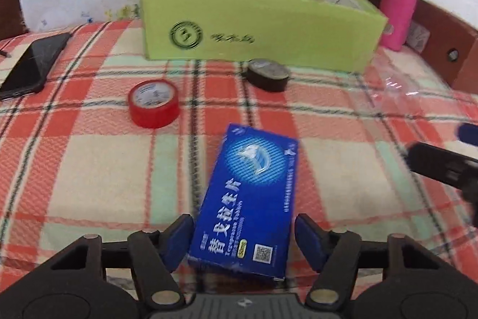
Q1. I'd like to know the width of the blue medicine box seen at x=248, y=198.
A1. 5.2 centimetres

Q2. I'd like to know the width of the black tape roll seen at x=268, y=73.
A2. 4.5 centimetres

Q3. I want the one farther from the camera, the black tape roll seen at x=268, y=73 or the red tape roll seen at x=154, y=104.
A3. the black tape roll

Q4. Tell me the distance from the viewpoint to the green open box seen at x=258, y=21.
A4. 25.9 centimetres

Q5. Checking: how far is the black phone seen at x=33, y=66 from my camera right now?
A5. 24.9 centimetres

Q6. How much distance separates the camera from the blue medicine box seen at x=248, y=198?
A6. 15.2 centimetres

